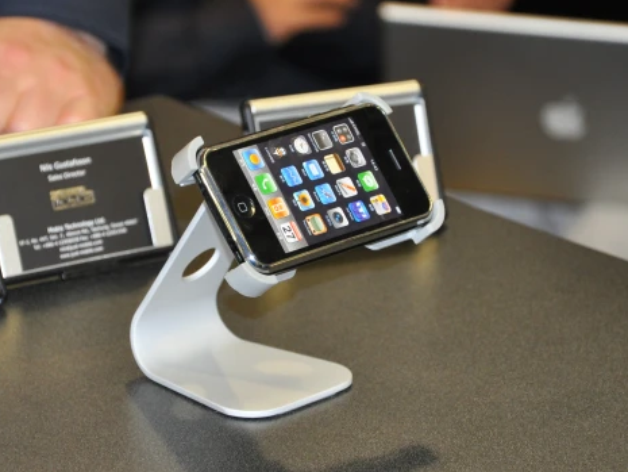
- Tell which is farther away: the surface at column 409, row 19 or the silver phone stand.
= surface at column 409, row 19
- What's the 3D distance the silver phone stand at column 203, row 333 to the black business card at column 68, row 204, in centimetres? Digits only.
= 12.7
- How much deeper does the silver laptop at column 582, row 106 sit in the image than the surface at column 361, row 223, in centimetres? Digits only.
= 63.3
- What's the spatial distance between the silver laptop at column 582, row 106 and the surface at column 409, row 19, in centimetres? Digits only.
= 16.2
- Determine whether the surface at column 474, row 438 or the black business card at column 68, row 204 is closer to the camera.
= surface at column 474, row 438
- What distance is there between the surface at column 474, row 438 and the surface at column 361, row 223, in centimetres? Digits only.
= 12.0
- What's the z-distance of the surface at column 561, row 322 from the camera, in centimetres? Digits only.
= 102.3
